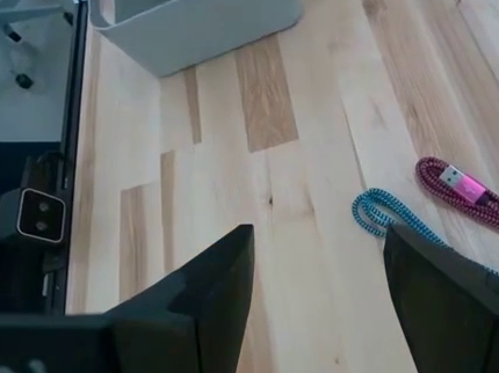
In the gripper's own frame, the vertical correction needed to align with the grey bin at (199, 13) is 76 mm up.
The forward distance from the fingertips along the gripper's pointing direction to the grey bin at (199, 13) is 276 mm.
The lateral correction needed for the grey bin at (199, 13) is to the left.
